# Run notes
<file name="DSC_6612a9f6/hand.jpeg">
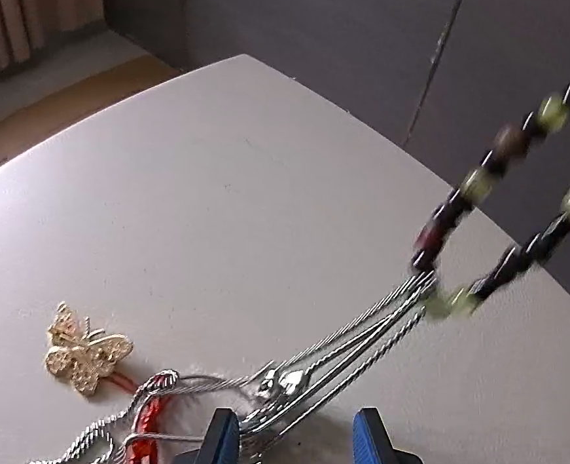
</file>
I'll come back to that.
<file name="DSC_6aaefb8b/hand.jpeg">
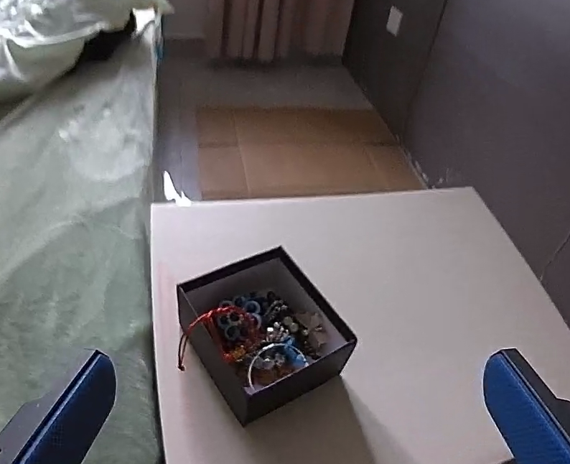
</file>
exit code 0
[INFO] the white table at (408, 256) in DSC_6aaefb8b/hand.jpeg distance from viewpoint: 0.491 m
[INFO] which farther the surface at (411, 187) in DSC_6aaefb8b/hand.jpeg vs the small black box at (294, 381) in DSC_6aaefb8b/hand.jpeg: the surface at (411, 187) in DSC_6aaefb8b/hand.jpeg
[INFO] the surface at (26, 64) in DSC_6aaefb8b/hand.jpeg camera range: 0.630 m
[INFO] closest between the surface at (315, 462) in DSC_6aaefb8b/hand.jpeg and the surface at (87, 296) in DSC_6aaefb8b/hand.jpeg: the surface at (315, 462) in DSC_6aaefb8b/hand.jpeg
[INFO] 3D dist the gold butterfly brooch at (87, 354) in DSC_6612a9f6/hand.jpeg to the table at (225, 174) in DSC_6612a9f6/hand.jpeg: 0.118 m
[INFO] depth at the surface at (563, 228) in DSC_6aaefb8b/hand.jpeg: 0.798 m
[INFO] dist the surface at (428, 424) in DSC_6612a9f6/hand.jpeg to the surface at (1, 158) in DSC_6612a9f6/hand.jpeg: 1.150 m
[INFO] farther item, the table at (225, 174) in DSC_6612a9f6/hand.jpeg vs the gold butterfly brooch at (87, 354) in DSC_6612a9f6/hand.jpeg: the table
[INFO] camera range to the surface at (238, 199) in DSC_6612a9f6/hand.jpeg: 0.206 m
